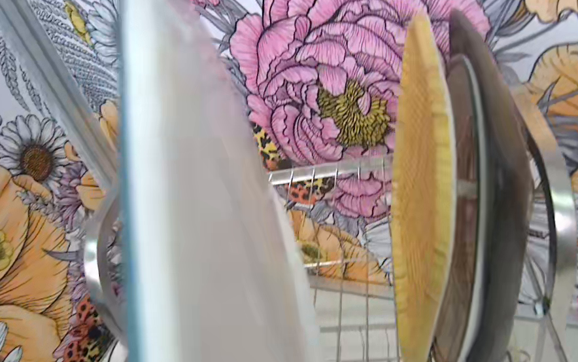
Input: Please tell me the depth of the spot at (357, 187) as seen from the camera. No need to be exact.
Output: Approx. 25 inches.
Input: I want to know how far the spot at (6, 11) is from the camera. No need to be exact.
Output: Approx. 26 inches.
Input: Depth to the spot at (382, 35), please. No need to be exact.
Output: Approx. 20 inches.
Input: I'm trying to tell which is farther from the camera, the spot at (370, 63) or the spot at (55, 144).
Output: The spot at (55, 144).
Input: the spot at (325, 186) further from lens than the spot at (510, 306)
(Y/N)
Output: Y.
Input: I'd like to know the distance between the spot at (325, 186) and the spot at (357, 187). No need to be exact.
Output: Approx. 2 inches.
